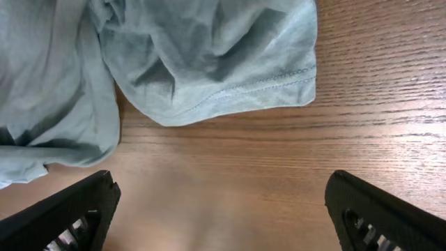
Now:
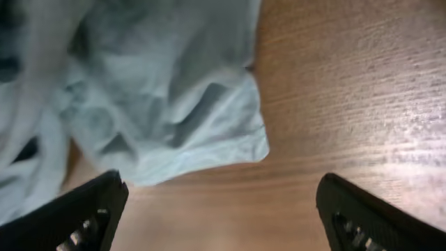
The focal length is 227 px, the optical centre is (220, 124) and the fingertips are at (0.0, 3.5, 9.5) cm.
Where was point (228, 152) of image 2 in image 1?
[270, 94]
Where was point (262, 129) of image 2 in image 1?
[313, 69]
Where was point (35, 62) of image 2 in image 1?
out of view
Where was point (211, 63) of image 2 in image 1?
out of view
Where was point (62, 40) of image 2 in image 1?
out of view
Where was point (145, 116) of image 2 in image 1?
[187, 42]
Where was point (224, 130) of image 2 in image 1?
[269, 68]
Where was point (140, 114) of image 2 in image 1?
[182, 40]
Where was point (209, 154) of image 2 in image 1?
[249, 95]
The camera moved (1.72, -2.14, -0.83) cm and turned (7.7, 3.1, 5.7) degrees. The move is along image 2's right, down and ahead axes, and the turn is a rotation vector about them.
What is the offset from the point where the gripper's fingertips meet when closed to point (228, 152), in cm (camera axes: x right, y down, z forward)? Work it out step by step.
In image 1: (270, 94)
Lens distortion: small
With the camera's turn undone = (270, 94) rotated by (-7.7, -3.1, -5.7) degrees = (255, 121)
Parallax in y = 121 − 152 = -31 px
Pixels from centre = 121 − 124 = -3 px
Depth = (focal length × move down − pixels from centre × move ahead) / parallax = (227 × (-2.14) − (-3) × (-0.83)) / (-31) = (-485.78 − 2.49) / (-31) = -488.27 / (-31) = 15.8 cm
Right of the camera = (x − centre x) × depth / focal length = (228 − 220) × 15.8 / 227 = 0.6 cm
Down from the camera = (y − centre y) × depth / focal length = (152 − 124) × 15.8 / 227 = 1.9 cm
Offset = (right, down, depth) − fingertips = (0.6, 1.9, 15.8) − (0.0, 3.5, 9.5) = (0.6, -1.6, 6.3) cm
Between the fingers? no
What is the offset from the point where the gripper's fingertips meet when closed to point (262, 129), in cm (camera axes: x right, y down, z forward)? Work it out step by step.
In image 1: (313, 69)
Lens distortion: small
With the camera's turn undone = (313, 69) rotated by (-7.7, -3.1, -5.7) degrees = (293, 93)
Parallax in y = 93 − 129 = -36 px
Pixels from centre = 93 − 124 = -31 px
Depth = (focal length × move down − pixels from centre × move ahead) / parallax = (227 × (-2.14) − (-31) × (-0.83)) / (-36) = (-485.78 − 25.73) / (-36) = -511.51 / (-36) = 14.2 cm
Right of the camera = (x − centre x) × depth / focal length = (262 − 220) × 14.2 / 227 = 2.6 cm
Down from the camera = (y − centre y) × depth / focal length = (129 − 124) × 14.2 / 227 = 0.3 cm
Offset = (right, down, depth) − fingertips = (2.6, 0.3, 14.2) − (0.0, 3.5, 9.5) = (2.6, -3.2, 4.7) cm
Between the fingers? no
